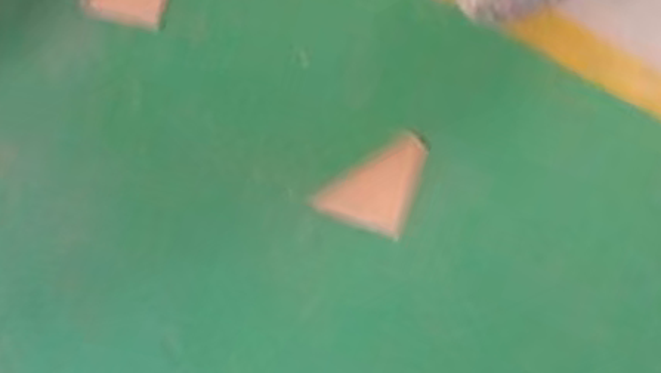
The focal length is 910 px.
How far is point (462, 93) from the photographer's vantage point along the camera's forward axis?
3.181 ft

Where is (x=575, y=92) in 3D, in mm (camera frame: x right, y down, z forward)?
(263, -101, 967)

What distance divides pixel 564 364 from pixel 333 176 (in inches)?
11.89

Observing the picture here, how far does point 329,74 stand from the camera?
0.981 metres

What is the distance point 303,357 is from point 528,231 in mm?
265

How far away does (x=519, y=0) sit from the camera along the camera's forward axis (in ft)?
3.024

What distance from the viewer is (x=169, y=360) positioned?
91.7cm

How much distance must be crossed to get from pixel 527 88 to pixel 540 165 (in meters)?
0.085

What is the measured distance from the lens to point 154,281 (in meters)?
0.931

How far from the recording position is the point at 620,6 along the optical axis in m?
0.990

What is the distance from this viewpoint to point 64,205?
0.953 m

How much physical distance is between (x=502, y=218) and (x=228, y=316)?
0.299 meters

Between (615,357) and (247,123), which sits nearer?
(615,357)

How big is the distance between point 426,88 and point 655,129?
245mm

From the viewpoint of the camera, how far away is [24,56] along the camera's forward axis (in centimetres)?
99.4

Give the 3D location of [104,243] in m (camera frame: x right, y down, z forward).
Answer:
(-0.229, 0.058, 0.940)

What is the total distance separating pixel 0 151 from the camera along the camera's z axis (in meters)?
0.966

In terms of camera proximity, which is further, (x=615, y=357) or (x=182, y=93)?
(x=182, y=93)

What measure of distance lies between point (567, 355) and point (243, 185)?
1.222ft

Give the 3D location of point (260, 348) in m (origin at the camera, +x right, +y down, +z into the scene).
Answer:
(-0.070, 0.163, 0.924)
